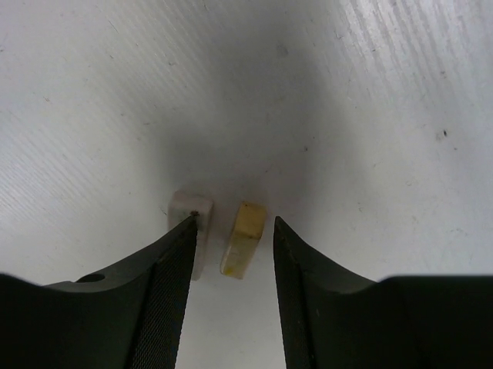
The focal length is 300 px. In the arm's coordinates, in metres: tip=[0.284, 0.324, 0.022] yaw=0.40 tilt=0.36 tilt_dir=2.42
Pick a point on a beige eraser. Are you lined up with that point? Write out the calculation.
Beige eraser: at (245, 239)
Spot straight below the gripper: (233, 222)
Offset right in the picture ≈ 0.008 m
Offset up in the picture ≈ 0.002 m
Picture right, in the arm's axes = (cos(yaw), sin(yaw)) = (cos(0.40), sin(0.40)) = (0.921, 0.389)
Picture up, in the arm's axes = (-sin(yaw), cos(yaw)) = (-0.389, 0.921)
Move = offset right · picture right + offset up · picture up = 0.008 · (0.921, 0.389) + 0.002 · (-0.389, 0.921) = (0.007, 0.005) m
New position = tip + move = (0.284, 0.324) + (0.007, 0.005) = (0.291, 0.329) m
Length of the move = √(0.007² + 0.005²) = 0.009 m
Lined up (within 0.02 m)? 0.009 < 0.02, so yes
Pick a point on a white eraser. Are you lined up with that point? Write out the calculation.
White eraser: at (189, 206)
Spot straight below the gripper: (233, 222)
Offset right in the picture ≈ -0.022 m
Offset up in the picture ≈ 0.008 m
Picture right, in the arm's axes = (cos(yaw), sin(yaw)) = (cos(0.40), sin(0.40)) = (0.921, 0.389)
Picture up, in the arm's axes = (-sin(yaw), cos(yaw)) = (-0.389, 0.921)
Move = offset right · picture right + offset up · picture up = -0.022 · (0.921, 0.389) + 0.008 · (-0.389, 0.921) = (-0.023, -0.001) m
New position = tip + move = (0.284, 0.324) + (-0.023, -0.001) = (0.261, 0.323) m
Length of the move = √((-0.023)² + (-0.001)²) = 0.023 m
Lined up (within 0.02 m)? 0.023 ≥ 0.02, so no
